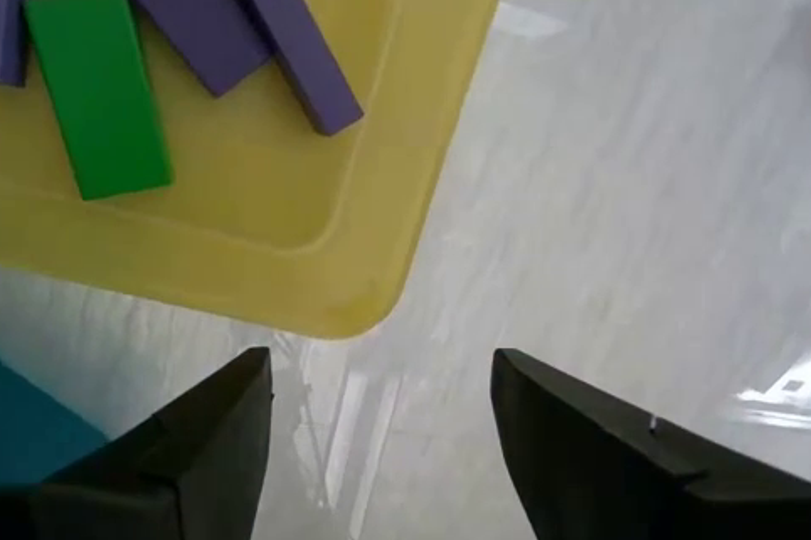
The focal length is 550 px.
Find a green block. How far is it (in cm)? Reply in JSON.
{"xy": [83, 29], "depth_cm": 16.1}
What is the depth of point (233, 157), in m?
0.202
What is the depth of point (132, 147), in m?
0.172
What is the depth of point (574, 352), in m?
0.251
